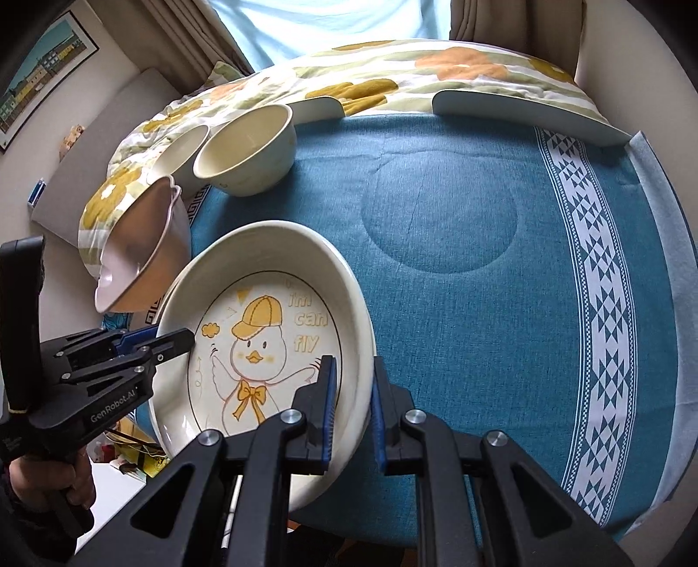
Input: What distance is the spot at pixel (364,153) from the camera at? Use centimeters. Round it. Leave out the unit.
Output: 23
Input: What distance is the spot at pixel (490,131) from the camera at? Use centimeters. Round it. Leave out the unit.
Output: 21
Input: What distance is the spot at pixel (291,346) from the camera at? Use centimeters. Round it. Leave out the unit.
Output: 15
Input: What distance is the spot at pixel (395,129) from the camera at? Use centimeters. Round it. Leave out the unit.
Output: 24
